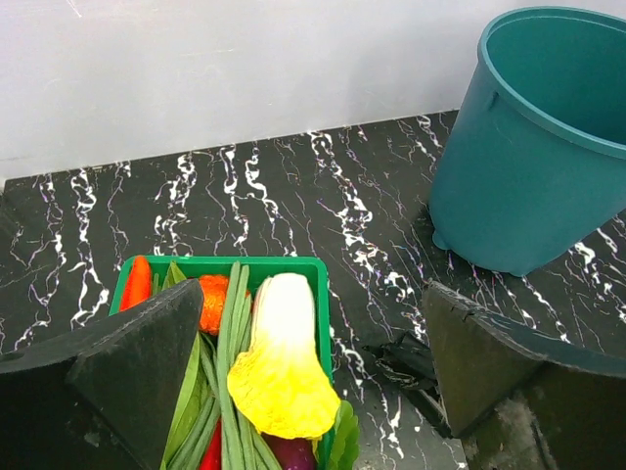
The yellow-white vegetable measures 9cm across.
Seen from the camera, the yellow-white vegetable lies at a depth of 35cm.
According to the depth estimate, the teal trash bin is 38cm from the camera.
